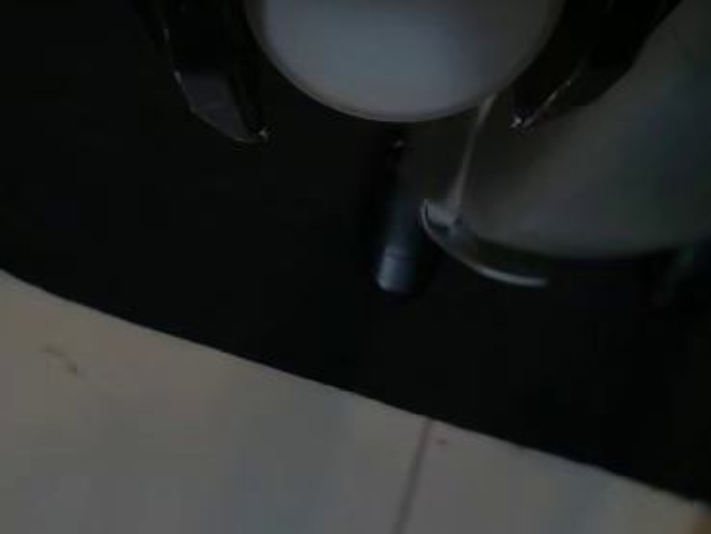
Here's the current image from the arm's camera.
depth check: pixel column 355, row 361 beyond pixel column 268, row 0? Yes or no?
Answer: Yes
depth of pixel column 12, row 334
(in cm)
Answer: 53.7 centimeters
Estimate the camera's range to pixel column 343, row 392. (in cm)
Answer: 58.4 centimeters
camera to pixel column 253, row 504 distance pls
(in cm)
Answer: 56.5 centimeters
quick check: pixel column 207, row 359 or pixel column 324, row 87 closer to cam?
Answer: Pixel column 324, row 87
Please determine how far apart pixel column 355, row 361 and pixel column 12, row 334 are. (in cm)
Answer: 25.0 centimeters
